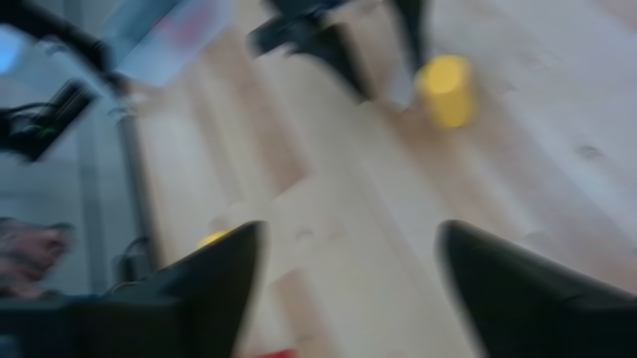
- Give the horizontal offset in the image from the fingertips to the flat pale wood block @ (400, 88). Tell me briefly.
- Something like 61 millimetres to the right.
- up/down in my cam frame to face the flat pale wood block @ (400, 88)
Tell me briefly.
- Shift up.
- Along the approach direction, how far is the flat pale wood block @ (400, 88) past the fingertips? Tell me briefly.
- 212 millimetres in the pointing direction.
